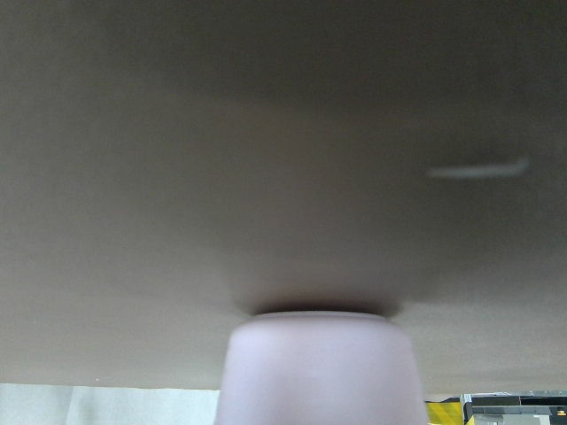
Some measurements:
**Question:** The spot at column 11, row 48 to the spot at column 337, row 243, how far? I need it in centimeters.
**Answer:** 5.6 centimeters

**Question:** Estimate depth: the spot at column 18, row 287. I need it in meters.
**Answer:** 0.109 meters

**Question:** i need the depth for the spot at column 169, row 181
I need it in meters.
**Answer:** 0.056 meters

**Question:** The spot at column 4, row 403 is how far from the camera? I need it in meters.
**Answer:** 1.134 meters

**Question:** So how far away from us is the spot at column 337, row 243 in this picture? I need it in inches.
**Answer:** 3.0 inches

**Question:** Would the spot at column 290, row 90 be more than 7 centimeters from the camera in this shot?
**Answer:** no

